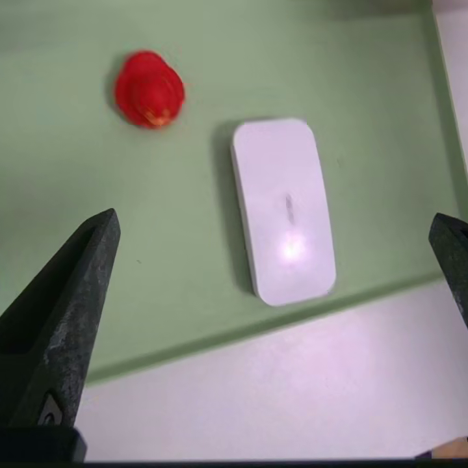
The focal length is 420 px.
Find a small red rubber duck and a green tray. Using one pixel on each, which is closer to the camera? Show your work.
Small red rubber duck: at (150, 85), depth ≈ 26.0 cm
Green tray: at (332, 62), depth ≈ 33.8 cm
Comparison: 26.0 < 33.8
Closer to the camera: small red rubber duck
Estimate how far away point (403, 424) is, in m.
0.348
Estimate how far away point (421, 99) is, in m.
0.359
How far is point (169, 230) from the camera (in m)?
0.301
